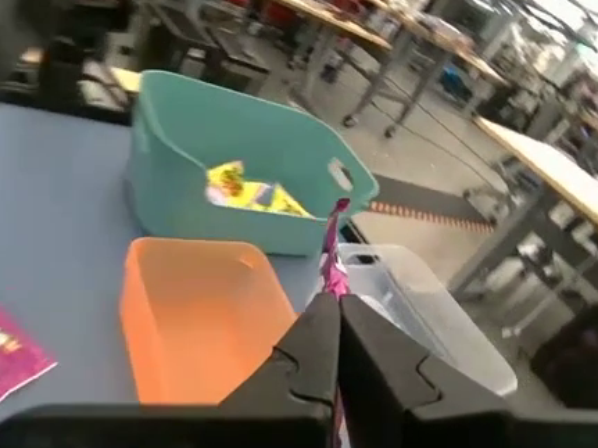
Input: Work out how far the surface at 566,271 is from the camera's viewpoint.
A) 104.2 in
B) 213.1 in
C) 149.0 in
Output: A) 104.2 in
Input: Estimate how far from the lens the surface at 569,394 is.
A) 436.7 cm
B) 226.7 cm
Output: B) 226.7 cm
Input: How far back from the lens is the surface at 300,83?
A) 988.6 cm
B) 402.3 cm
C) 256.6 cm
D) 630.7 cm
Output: B) 402.3 cm
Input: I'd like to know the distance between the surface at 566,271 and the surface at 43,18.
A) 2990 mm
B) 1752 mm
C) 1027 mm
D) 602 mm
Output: A) 2990 mm
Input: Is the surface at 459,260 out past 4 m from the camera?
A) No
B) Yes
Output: A) No
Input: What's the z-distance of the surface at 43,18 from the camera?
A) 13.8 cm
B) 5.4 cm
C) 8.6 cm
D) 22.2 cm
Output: D) 22.2 cm
